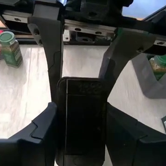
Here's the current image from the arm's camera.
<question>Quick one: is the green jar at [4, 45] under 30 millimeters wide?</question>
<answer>no</answer>
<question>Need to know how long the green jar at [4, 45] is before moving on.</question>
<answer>111 millimeters</answer>
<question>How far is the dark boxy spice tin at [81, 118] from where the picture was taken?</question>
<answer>90 millimeters</answer>
